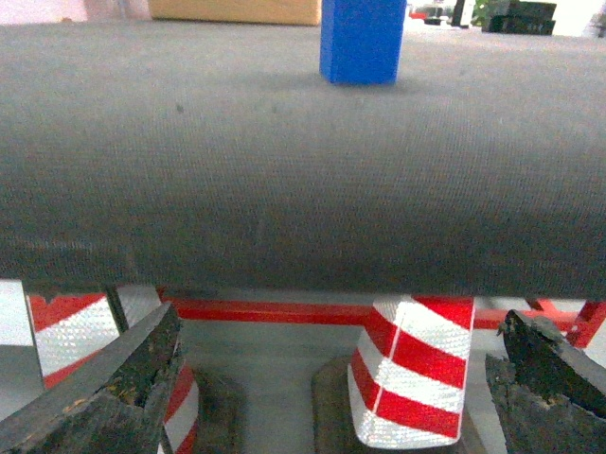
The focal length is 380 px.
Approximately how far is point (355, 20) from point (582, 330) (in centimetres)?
114.7

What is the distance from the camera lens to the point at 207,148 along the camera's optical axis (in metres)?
0.17

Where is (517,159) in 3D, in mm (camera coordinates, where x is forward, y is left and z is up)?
(167, -90, 34)

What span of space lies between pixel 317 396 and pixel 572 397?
2.976 ft

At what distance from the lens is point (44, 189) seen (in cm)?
15.3

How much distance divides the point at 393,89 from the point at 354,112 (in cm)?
5.7

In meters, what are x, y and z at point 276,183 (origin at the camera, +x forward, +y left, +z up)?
(0.161, 0.015, 0.023)

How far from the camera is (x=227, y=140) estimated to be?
168 millimetres

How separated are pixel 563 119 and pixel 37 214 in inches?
9.72

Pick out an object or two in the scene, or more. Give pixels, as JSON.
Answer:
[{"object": "cardboard box", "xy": [236, 10]}]

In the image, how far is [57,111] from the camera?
0.582 feet

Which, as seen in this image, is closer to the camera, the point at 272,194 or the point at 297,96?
the point at 272,194

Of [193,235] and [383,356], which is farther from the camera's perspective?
[383,356]

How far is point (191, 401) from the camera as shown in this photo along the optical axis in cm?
74.3

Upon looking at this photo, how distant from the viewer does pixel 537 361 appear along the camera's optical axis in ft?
0.28

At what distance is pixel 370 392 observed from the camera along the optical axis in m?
0.70

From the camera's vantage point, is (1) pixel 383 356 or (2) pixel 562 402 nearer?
(2) pixel 562 402

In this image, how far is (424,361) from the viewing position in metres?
0.65
